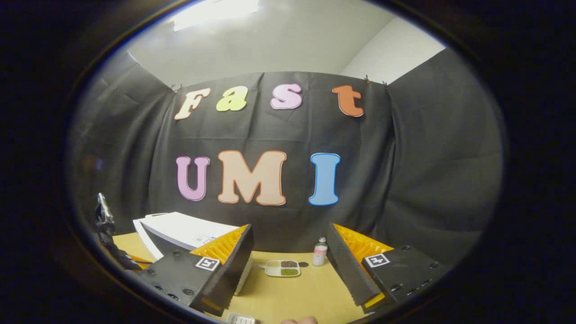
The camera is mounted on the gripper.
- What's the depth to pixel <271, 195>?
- ~74.6 cm.
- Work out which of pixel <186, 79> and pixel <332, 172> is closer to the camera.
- Pixel <332, 172>.
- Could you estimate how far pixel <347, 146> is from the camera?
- ~78.6 cm.
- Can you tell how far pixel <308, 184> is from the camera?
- ~75.7 cm.
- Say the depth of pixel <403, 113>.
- ~66.9 cm.
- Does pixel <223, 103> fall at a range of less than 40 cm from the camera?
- No.
